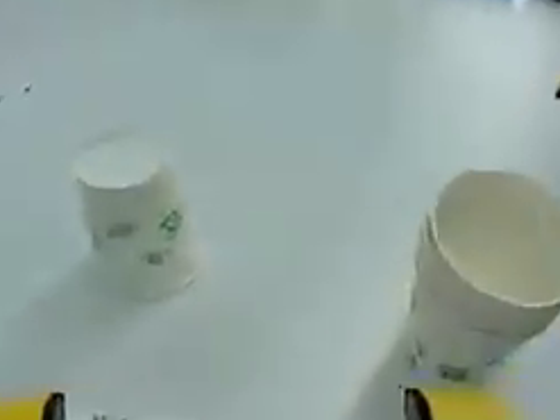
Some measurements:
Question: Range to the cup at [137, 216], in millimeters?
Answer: 246 millimeters

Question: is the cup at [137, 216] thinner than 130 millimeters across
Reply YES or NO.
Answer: YES

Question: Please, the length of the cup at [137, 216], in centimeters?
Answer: 9.9 centimeters

